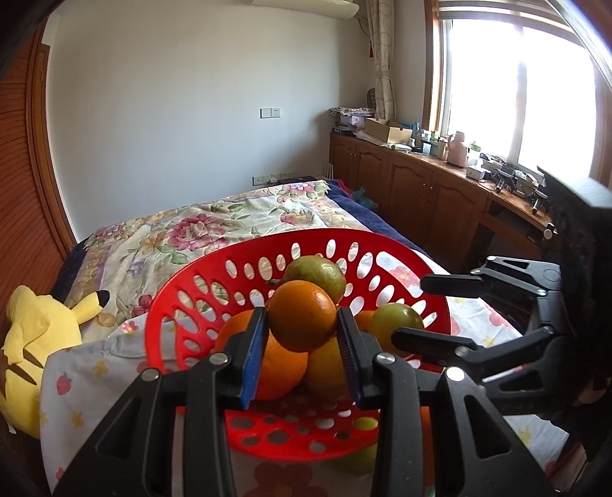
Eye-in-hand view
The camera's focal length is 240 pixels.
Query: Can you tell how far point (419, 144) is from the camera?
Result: 146 cm.
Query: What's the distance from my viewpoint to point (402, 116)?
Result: 163 cm.
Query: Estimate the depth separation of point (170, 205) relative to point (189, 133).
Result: 24 cm.
